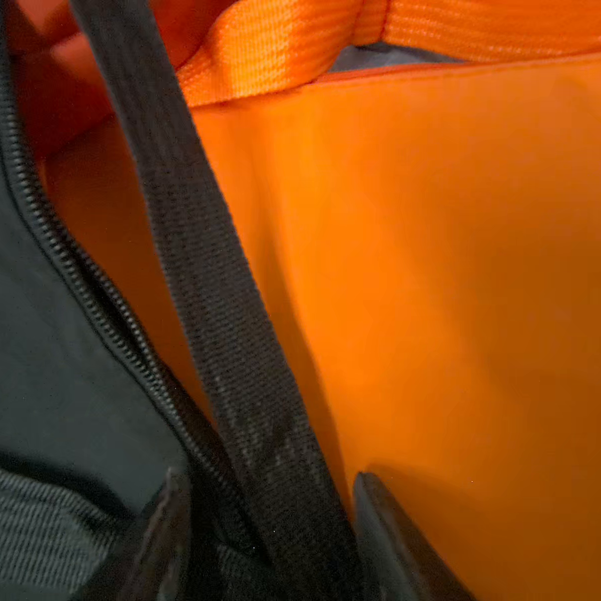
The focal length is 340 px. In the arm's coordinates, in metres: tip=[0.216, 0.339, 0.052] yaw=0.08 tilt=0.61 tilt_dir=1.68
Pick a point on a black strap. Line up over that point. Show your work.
Black strap: pixel (271, 443)
Where the gripper would land: (275, 490)
Offset right in the image ≈ -0.002 m
Offset up in the image ≈ 0.015 m
Image right, in the arm's axes = (cos(yaw), sin(yaw)) = (cos(0.08), sin(0.08)) = (0.997, 0.080)
Image up, in the arm's axes = (-sin(yaw), cos(yaw)) = (-0.080, 0.997)
Move = offset right * image right + offset up * image up = -0.002 * (0.997, 0.080) + 0.015 * (-0.080, 0.997) = (-0.003, 0.015) m
Goal = tip + move = (0.216, 0.339) + (-0.003, 0.015) = (0.213, 0.354) m
Distance to move = sqrt((-0.003)^2 + 0.015^2) = 0.015 m
Already lined up (within 0.02 m)? 0.015 < 0.02, so yes
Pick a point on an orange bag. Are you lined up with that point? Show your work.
Orange bag: pixel (498, 220)
Where the gripper would land: (275, 490)
Offset right in the image ≈ 0.065 m
Offset up in the image ≈ 0.074 m
Image right, in the arm's axes = (cos(yaw), sin(yaw)) = (cos(0.08), sin(0.08)) = (0.997, 0.080)
Image up, in the arm's axes = (-sin(yaw), cos(yaw)) = (-0.080, 0.997)
Move = offset right * image right + offset up * image up = 0.065 * (0.997, 0.080) + 0.074 * (-0.080, 0.997) = (0.059, 0.079) m
Goal = tip + move = (0.216, 0.339) + (0.059, 0.079) = (0.275, 0.418) m
Distance to move = sqrt(0.059^2 + 0.079^2) = 0.099 m
Lined up (within 0.02 m)? 0.099 >= 0.02, so no
